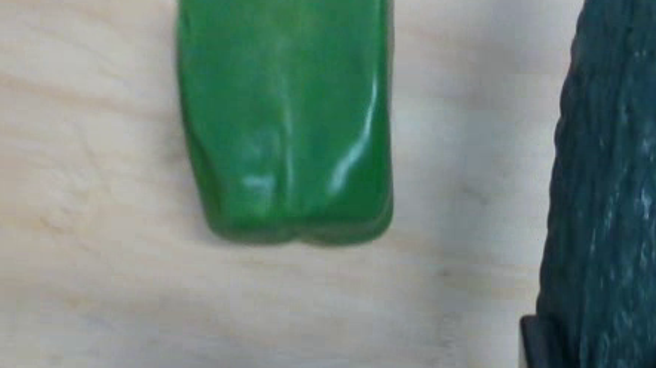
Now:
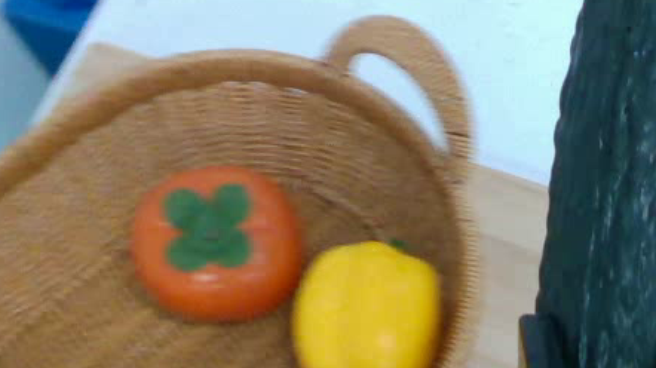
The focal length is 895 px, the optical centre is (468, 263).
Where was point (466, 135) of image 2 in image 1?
out of view
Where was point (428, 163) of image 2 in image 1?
out of view
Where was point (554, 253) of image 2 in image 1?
moved
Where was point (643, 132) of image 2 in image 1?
moved
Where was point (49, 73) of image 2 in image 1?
out of view
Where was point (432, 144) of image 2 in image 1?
out of view
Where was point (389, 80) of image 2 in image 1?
out of view
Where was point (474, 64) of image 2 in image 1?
out of view
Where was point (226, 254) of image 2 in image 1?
out of view
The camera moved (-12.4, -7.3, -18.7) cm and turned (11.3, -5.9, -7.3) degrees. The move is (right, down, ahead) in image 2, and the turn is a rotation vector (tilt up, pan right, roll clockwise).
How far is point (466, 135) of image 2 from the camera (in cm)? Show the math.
In image 1: out of view, so can't triangulate
Depth ≈ 45.7 cm
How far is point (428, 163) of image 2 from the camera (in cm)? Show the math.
In image 1: out of view, so can't triangulate
Depth ≈ 48.3 cm
